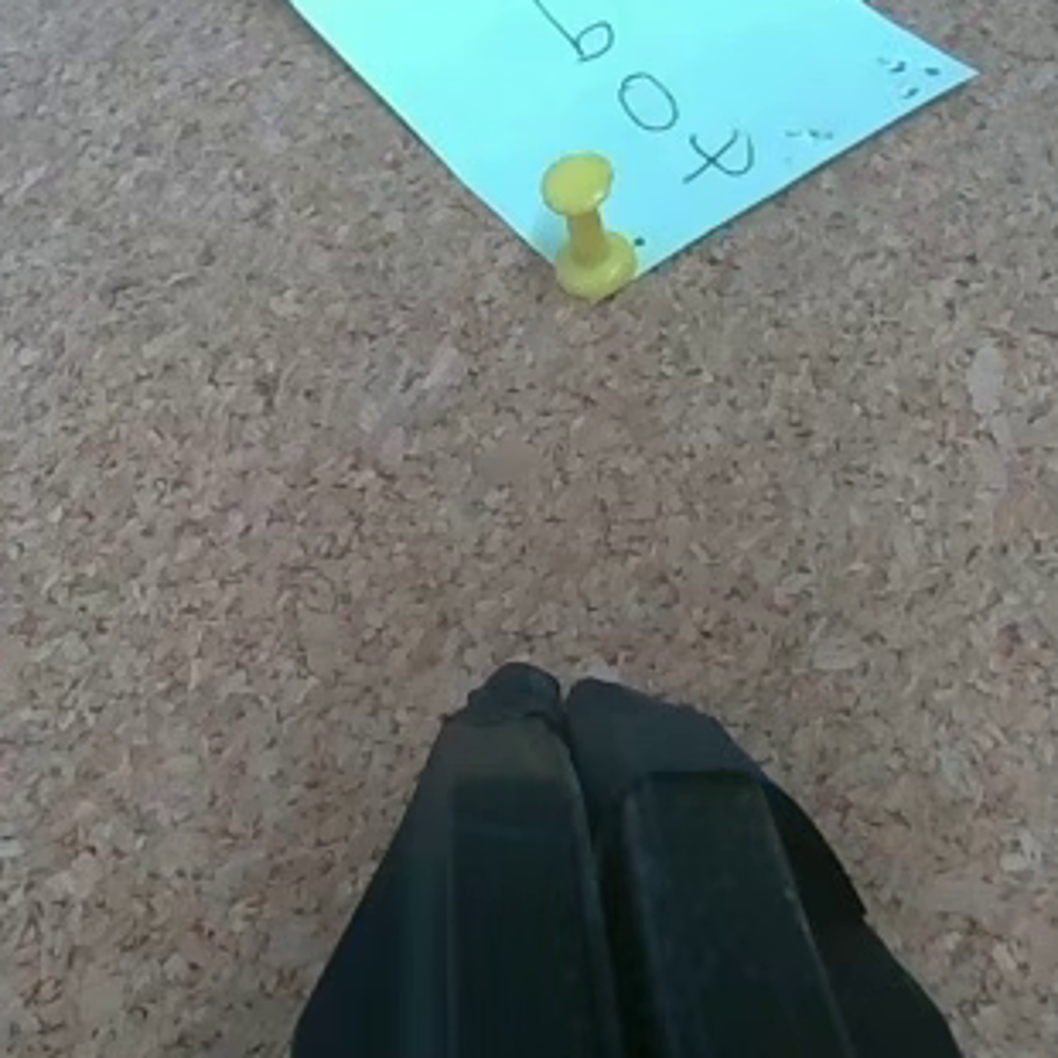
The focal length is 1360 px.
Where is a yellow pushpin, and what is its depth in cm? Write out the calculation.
Position in the image: (595, 264)
Edges: (575, 154), (602, 298)
Span in the image = sqrt((602 - 575)^2 + (298 - 154)^2) = 147 px
Actual span ≈ 1.4 cm
Distance = focal length * actual span / span in the image = 1360 * 1.4 / 147 = 13.0 cm
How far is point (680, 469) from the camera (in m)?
0.119
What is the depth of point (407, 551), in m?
0.117
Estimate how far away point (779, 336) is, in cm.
12.6
